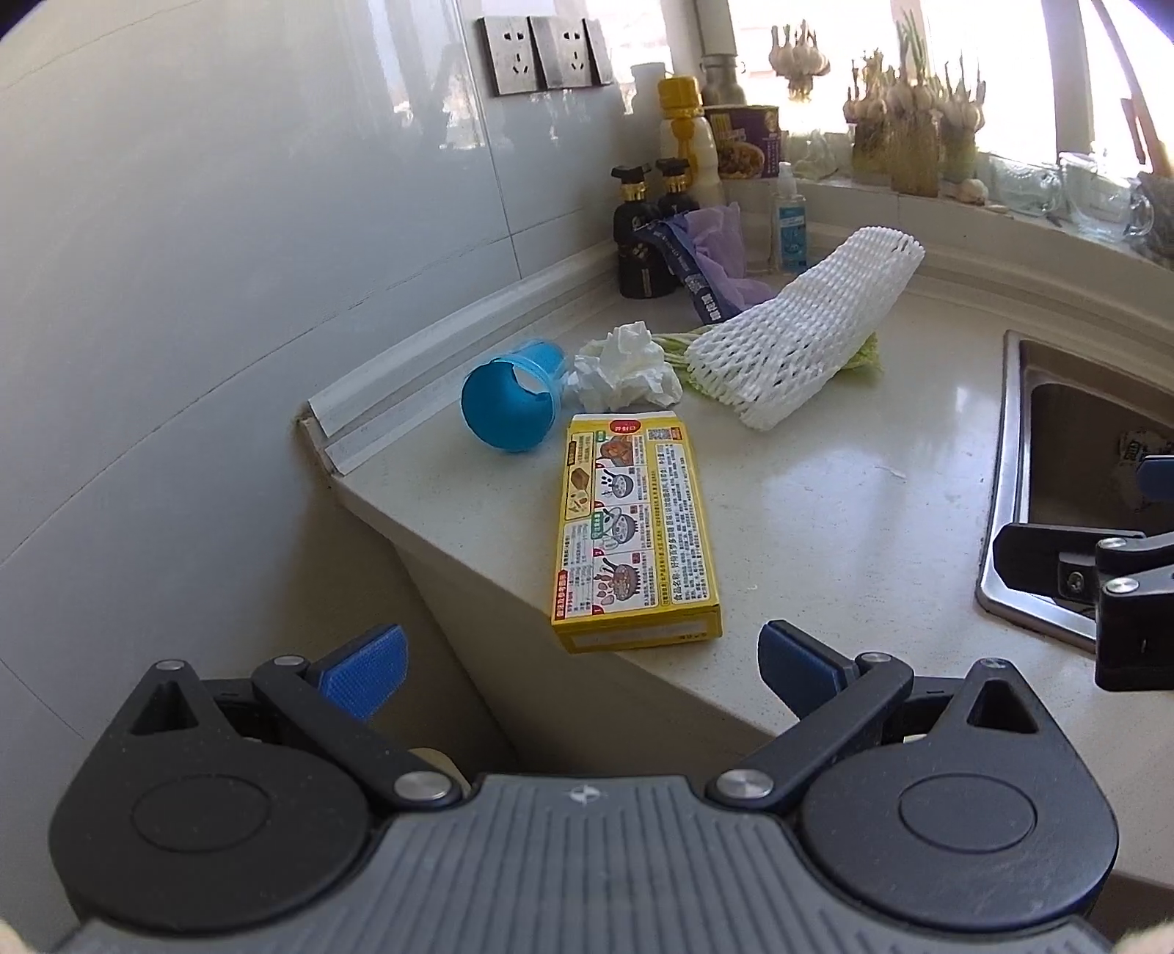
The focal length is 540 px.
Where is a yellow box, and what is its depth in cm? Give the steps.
Pixel: (635, 525)
Opposite edges: (558, 536), (705, 523)
Apparent span = √((705 - 558)² + (536 - 523)²) = 148 px
Physical span ≈ 7.1 cm
Depth = focal length × physical span / apparent span = 540 × 7.1 / 148 = 25.9 cm
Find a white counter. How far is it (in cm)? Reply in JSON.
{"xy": [808, 529], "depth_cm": 27.3}
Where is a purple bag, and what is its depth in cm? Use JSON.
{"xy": [723, 257], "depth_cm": 54.1}
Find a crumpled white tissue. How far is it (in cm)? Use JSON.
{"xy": [624, 368], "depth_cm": 37.5}
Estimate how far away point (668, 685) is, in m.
0.219
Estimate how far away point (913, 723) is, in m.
0.078
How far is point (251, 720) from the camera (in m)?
0.080
